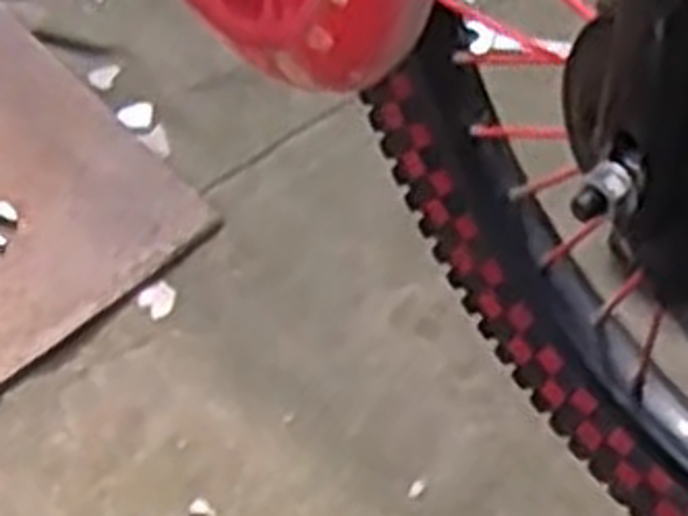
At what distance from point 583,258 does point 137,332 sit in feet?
1.268

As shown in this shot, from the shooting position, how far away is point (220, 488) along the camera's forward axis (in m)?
0.906

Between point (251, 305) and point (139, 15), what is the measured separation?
0.246m

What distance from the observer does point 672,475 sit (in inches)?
25.17

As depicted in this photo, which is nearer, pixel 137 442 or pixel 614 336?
pixel 614 336

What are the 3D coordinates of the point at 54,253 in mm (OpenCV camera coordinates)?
(-195, -3, 972)

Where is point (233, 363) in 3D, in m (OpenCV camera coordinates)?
(-0.073, 0.069, 0.948)

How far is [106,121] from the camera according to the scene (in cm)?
102.3

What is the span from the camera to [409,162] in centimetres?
68.4

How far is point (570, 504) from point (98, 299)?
33.4 cm

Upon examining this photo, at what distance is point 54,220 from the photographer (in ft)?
3.227

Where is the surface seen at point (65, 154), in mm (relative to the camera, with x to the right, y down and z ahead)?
(-194, -72, 1005)

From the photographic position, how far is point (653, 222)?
466 mm

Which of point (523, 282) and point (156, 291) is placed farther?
point (156, 291)

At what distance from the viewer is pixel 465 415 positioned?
93.8 centimetres

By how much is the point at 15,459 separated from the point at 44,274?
0.130 meters

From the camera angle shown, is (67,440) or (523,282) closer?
(523,282)

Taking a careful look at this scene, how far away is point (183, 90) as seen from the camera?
104.2cm

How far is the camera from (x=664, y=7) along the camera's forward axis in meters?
0.409

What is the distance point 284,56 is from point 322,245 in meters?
0.717

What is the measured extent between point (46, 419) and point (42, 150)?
0.197 m
